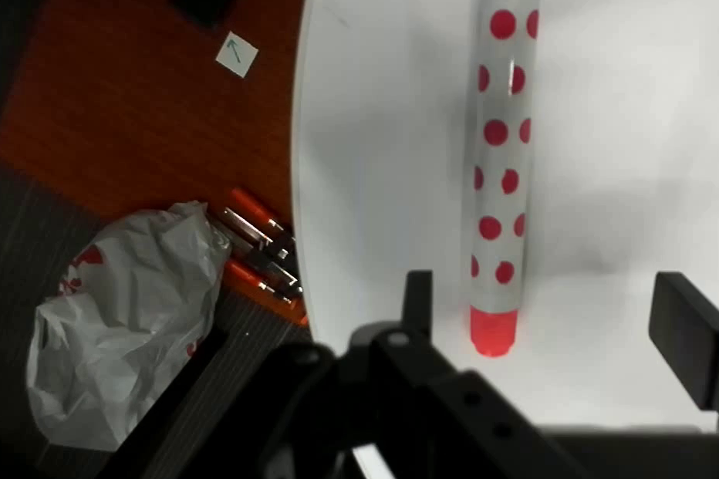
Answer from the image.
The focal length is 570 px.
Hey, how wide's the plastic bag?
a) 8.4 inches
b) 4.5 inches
a)
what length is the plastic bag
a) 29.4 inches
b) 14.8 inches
b)
